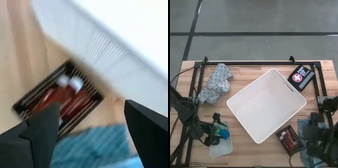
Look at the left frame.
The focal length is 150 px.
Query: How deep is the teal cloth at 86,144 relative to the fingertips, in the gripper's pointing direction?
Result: Approx. 7 in
